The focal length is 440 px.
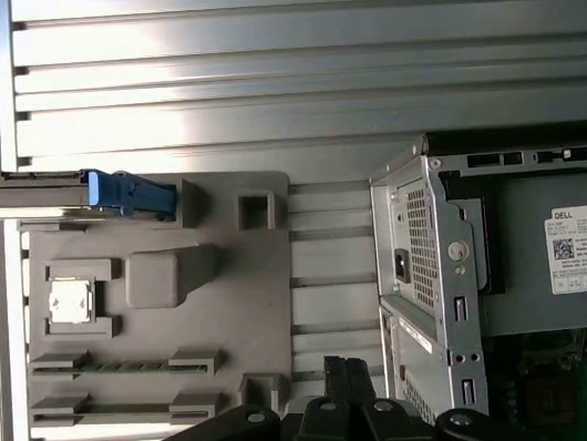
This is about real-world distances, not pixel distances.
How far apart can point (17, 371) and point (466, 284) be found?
37.4 centimetres

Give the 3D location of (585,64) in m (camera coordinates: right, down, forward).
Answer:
(0.255, -0.136, 0.369)

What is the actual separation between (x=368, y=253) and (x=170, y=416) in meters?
0.21

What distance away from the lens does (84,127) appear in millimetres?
379

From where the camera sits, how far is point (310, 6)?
1.229ft

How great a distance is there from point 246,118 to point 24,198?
0.20 meters

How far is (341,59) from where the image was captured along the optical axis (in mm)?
374

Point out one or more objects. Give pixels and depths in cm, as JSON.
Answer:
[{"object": "disk", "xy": [30, 192], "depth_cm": 22.3}, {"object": "grey fixture plate", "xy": [230, 306], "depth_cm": 36.9}]

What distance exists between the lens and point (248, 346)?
14.51 inches

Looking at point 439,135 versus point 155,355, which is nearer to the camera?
point 439,135

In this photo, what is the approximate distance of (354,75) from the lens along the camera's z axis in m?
0.37

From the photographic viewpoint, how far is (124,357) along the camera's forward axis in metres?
0.37

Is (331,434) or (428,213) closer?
(331,434)

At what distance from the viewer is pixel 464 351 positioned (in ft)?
0.66

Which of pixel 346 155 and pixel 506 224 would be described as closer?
pixel 506 224

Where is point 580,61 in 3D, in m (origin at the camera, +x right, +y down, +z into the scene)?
(0.252, -0.139, 0.369)

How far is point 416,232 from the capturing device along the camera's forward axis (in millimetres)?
288

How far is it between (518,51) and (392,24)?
0.11 meters
